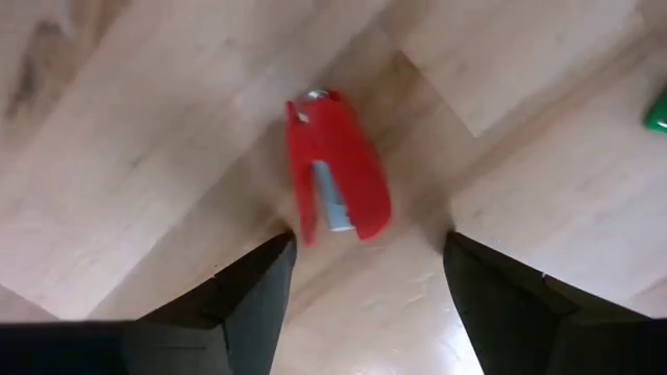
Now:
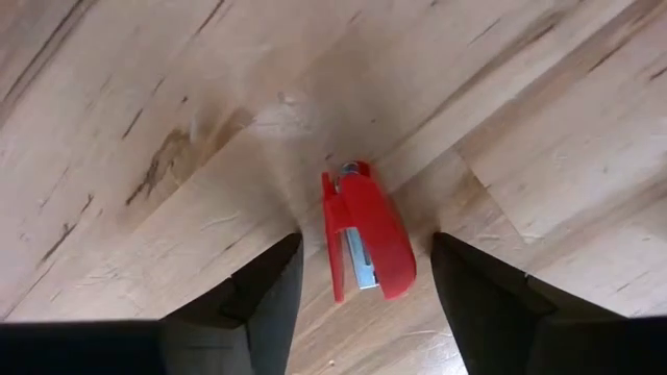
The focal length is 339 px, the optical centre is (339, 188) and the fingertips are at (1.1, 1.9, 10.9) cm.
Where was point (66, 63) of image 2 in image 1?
out of view
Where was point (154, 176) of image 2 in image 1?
[33, 81]
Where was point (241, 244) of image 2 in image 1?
[151, 161]
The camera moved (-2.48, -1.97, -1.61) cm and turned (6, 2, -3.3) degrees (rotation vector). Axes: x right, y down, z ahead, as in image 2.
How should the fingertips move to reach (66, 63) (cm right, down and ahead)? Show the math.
In image 1: out of view, so can't triangulate
Depth ≈ 9.3 cm
Right of the camera ≈ -7.7 cm
Down from the camera ≈ -3.5 cm
Offset = (right, down, depth) - fingertips = (-7.7, -3.5, 9.3) - (1.1, 1.9, 10.9) = (-8.8, -5.4, -1.6) cm
If I closed now, would that point be between the fingertips? no
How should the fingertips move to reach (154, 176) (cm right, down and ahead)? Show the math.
In image 1: (33, 81)
Lens distortion: small
With the camera's turn undone = (33, 81) rotated by (-6, -2, 3.3) degrees = (26, 99)
Parallax in x = 26 - 154 = -128 px
Pixels from centre = 26 - 339 = -313 px
Depth = (focal length · move right - pixels from centre · move ahead) / parallax = (339 · (-2.48) - (-313) · (-1.61)) / (-128) = (-840.72 - 503.93) / (-128) = -1344.65 / (-128) = 10.5 cm
Right of the camera = (x - centre x) · depth / focal length = (154 - 339) · 10.5 / 339 = -5.7 cm
Down from the camera = (y - centre y) · depth / focal length = (176 - 188) · 10.5 / 339 = -0.4 cm
Offset = (right, down, depth) - fingertips = (-5.7, -0.4, 10.5) - (1.1, 1.9, 10.9) = (-6.8, -2.3, -0.4) cm
If I closed now, would that point be between the fingertips? no
